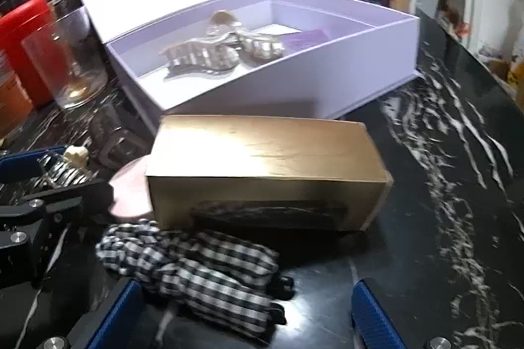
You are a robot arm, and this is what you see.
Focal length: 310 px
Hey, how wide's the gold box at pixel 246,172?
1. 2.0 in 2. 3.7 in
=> 1. 2.0 in
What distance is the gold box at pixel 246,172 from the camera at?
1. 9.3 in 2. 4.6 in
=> 2. 4.6 in
